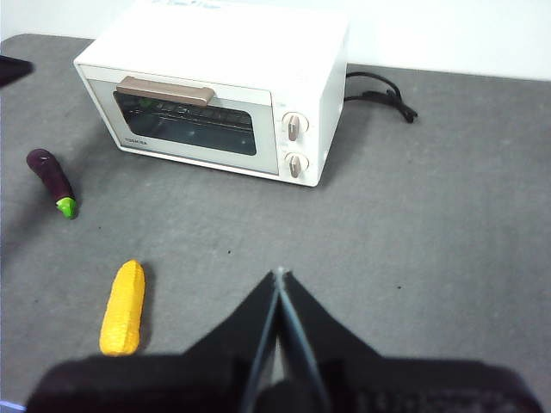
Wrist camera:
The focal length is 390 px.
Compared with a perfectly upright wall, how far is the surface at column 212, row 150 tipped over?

approx. 4 deg

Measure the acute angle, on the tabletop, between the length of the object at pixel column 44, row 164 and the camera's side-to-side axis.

approx. 49 deg

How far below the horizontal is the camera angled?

approx. 52 deg

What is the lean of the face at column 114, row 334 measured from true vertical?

approx. 82 deg

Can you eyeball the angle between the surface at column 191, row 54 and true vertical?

approx. 90 deg

